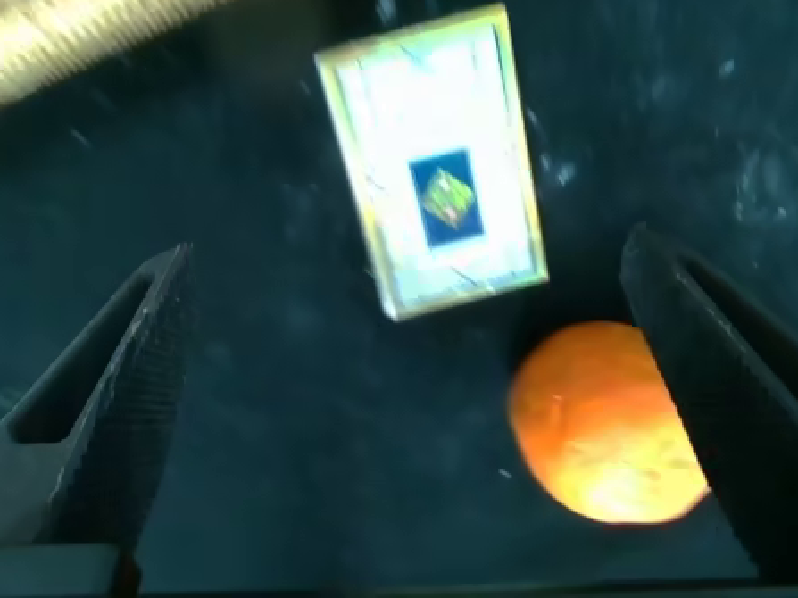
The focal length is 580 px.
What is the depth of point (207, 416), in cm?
24.9
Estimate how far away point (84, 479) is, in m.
0.073
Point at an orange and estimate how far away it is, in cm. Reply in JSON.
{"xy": [595, 420], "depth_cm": 18.7}
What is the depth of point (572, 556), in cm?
29.2
